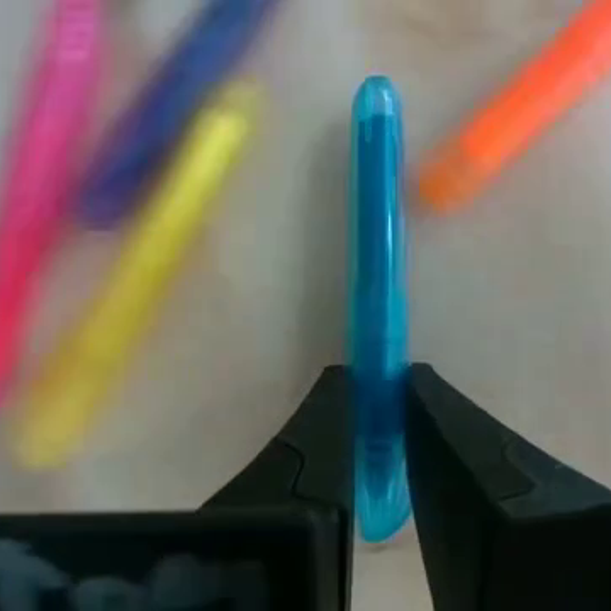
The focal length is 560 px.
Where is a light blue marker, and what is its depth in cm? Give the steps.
Location: (375, 223)
Opposite edges: (375, 77), (379, 542)
Apparent size = √((379 - 375)² + (542 - 77)²) = 465 px
Physical size ≈ 8.8 cm
Distance = focal length · physical size / apparent size = 560 · 8.8 / 465 = 10.6 cm
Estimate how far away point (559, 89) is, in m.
0.105
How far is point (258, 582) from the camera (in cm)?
3.6
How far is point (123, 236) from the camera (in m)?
0.114
